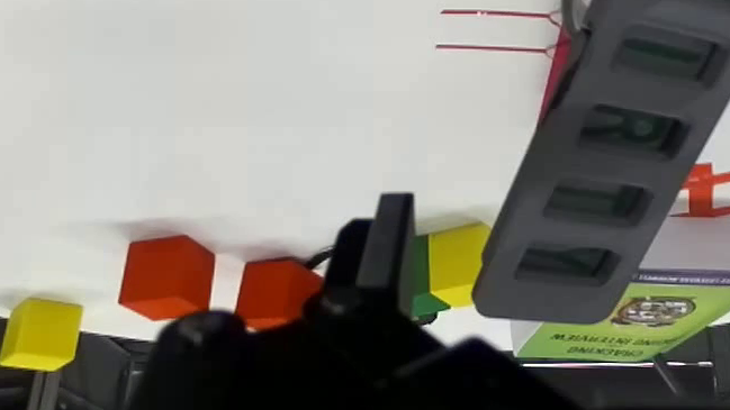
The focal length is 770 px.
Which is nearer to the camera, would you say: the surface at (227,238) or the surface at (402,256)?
the surface at (402,256)
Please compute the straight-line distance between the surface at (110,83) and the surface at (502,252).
289 mm
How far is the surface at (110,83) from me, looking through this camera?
440 mm
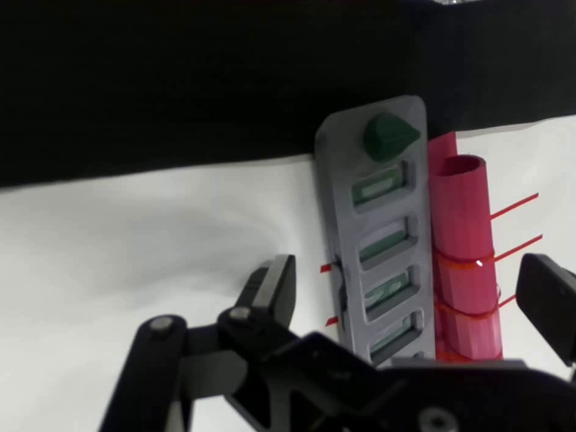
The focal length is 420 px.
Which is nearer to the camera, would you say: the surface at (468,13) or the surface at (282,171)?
the surface at (282,171)
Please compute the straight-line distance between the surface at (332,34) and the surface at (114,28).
70 mm
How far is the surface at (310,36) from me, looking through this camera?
140 mm
